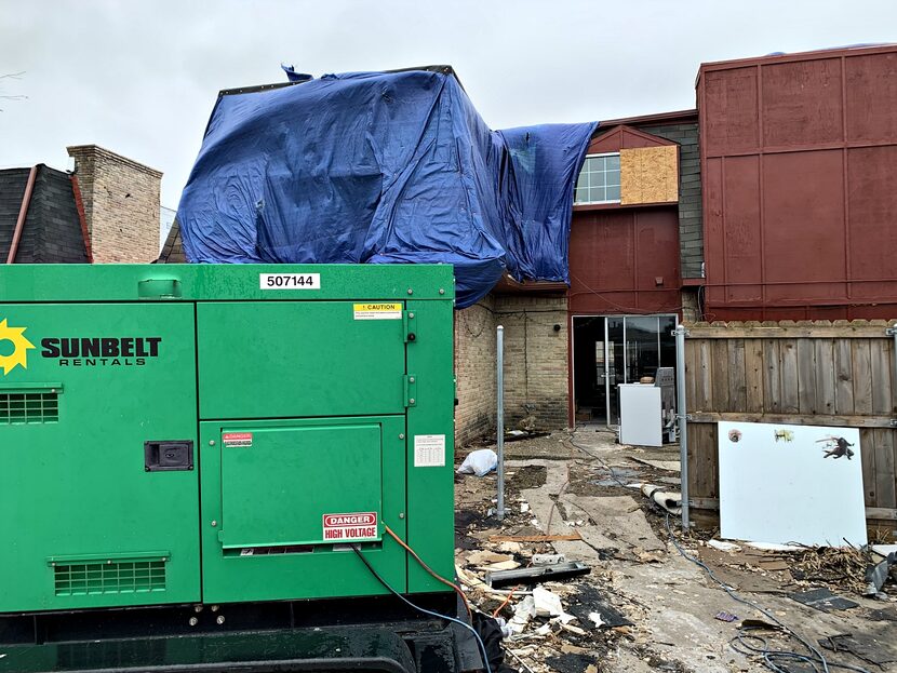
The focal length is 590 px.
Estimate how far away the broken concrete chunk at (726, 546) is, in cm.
597.3
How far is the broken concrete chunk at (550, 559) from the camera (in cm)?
564.1
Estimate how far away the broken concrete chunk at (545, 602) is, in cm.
468.0
